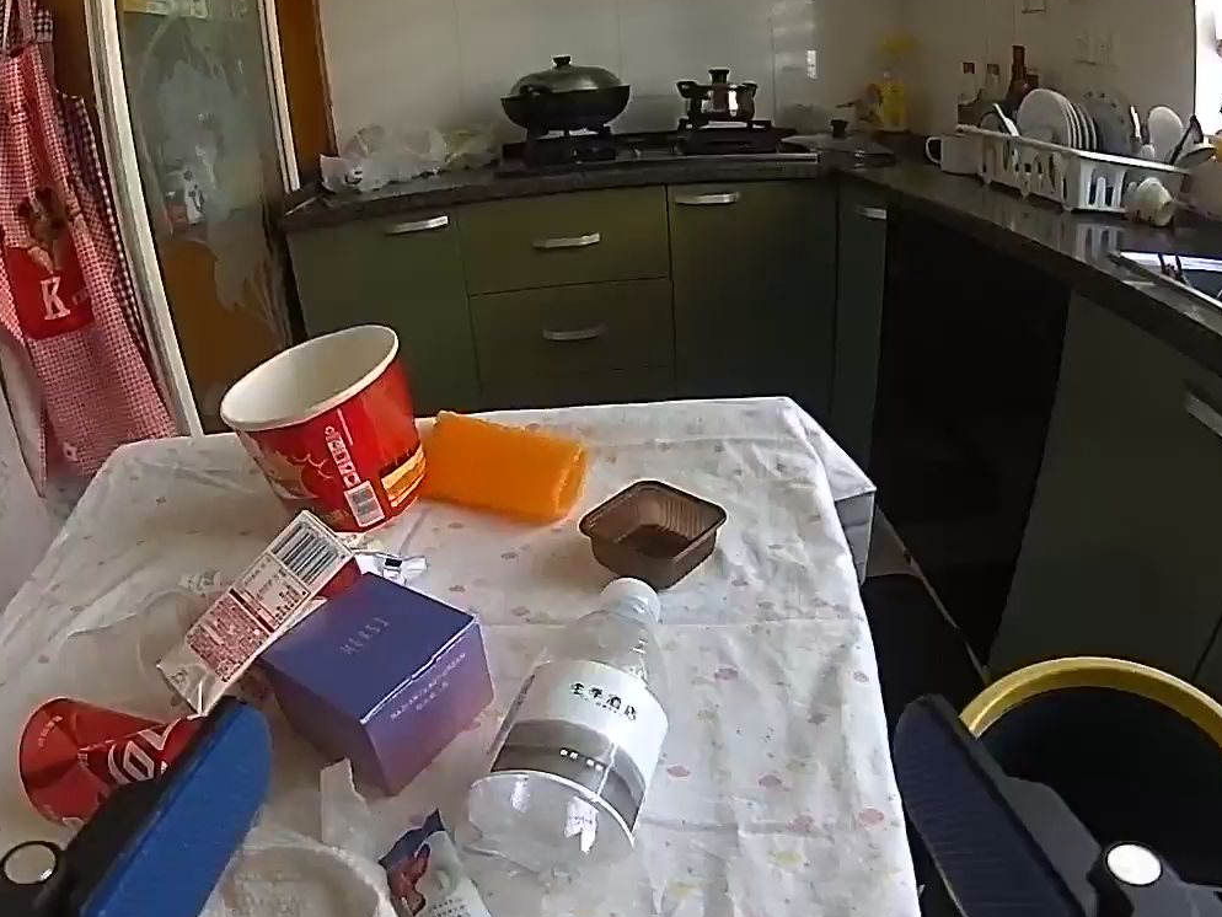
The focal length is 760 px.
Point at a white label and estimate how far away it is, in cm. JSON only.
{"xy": [591, 697], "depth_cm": 29.3}
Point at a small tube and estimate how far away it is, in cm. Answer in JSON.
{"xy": [428, 874], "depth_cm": 25.5}
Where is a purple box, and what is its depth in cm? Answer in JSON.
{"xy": [380, 675], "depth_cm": 31.4}
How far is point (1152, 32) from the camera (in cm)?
94.9
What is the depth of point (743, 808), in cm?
30.0
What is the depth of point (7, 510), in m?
1.015
